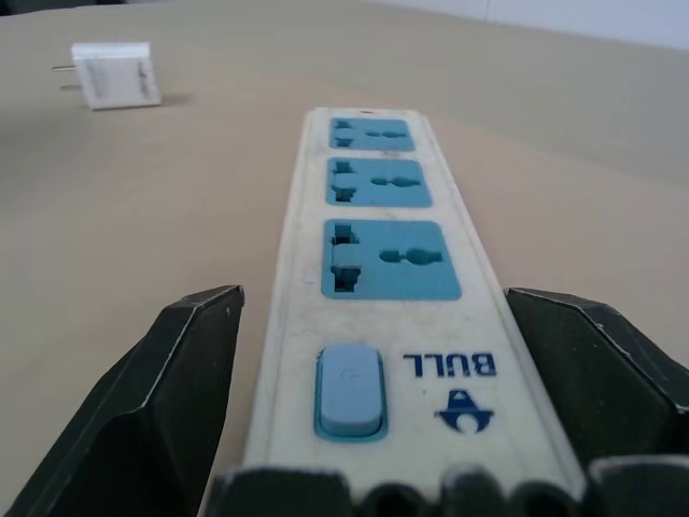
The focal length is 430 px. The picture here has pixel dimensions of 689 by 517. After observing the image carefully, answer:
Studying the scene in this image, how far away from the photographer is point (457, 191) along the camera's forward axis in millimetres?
142

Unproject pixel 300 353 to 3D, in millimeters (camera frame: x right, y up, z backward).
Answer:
(-7, -19, -83)

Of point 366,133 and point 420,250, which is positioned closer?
point 420,250

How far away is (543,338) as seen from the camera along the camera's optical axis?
0.284 feet

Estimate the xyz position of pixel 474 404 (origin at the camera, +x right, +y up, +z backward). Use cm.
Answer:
(2.4, -2.6, -7.5)

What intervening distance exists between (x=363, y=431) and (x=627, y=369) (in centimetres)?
4.2

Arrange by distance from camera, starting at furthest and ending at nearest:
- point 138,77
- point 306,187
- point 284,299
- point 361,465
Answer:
point 138,77 > point 306,187 > point 284,299 > point 361,465

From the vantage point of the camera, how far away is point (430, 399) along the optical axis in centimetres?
7.5

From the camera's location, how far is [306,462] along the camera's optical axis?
6.5 centimetres

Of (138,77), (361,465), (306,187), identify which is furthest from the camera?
(138,77)

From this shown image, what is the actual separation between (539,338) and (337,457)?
49mm

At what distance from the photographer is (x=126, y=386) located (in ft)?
0.20

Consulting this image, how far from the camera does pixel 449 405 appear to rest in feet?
0.24

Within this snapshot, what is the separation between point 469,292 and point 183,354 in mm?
65

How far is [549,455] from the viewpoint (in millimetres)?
68

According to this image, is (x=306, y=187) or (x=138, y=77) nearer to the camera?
(x=306, y=187)

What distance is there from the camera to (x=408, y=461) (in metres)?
0.07

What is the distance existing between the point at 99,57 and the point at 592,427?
30.9 centimetres

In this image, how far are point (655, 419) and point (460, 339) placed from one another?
3.4 cm

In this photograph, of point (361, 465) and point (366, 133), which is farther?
point (366, 133)

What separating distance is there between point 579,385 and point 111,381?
77 millimetres

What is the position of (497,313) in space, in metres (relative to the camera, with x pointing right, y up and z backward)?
(0.036, -0.013, -0.095)

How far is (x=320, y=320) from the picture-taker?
0.293 feet
